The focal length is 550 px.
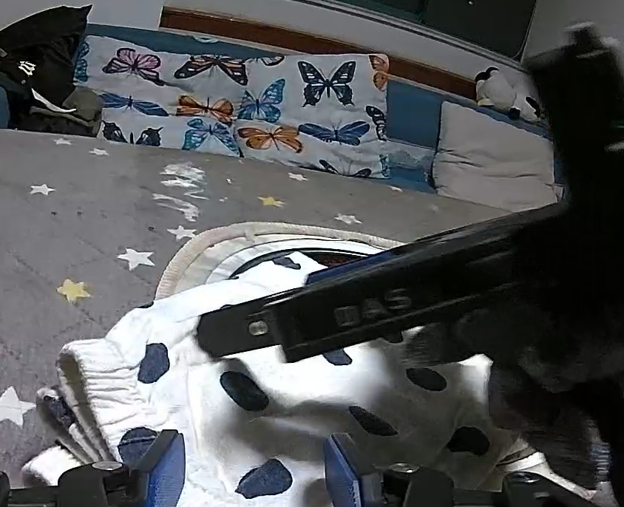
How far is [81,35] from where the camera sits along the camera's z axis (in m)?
1.737

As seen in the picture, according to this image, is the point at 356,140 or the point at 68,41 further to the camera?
the point at 356,140

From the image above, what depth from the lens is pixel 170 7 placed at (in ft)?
7.396

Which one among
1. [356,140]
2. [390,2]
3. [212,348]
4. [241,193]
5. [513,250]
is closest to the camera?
[513,250]

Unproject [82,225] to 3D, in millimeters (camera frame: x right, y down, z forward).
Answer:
(-166, -23, 377)

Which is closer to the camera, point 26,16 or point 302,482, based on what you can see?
point 302,482

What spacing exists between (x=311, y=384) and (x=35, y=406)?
0.393 feet

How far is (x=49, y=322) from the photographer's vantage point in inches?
10.43

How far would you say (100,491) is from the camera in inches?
3.36

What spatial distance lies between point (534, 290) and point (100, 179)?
411 millimetres

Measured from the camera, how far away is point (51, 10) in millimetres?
1682

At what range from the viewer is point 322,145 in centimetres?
195.9

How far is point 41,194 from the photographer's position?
41.2cm

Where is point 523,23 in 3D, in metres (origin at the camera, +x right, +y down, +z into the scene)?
(1.291, -1.405, 2.954)

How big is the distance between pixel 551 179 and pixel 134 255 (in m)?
2.286

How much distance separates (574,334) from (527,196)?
218.8 centimetres

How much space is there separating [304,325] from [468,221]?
20.47 inches

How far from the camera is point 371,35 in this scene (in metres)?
2.644

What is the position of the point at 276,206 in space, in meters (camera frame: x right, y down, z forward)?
(-0.032, -0.043, 0.508)

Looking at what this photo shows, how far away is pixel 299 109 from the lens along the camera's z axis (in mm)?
1942

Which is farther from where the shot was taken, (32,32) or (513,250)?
(32,32)

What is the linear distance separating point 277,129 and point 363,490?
1.875 metres

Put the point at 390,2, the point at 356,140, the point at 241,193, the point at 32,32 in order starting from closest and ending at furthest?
the point at 241,193 < the point at 32,32 < the point at 356,140 < the point at 390,2
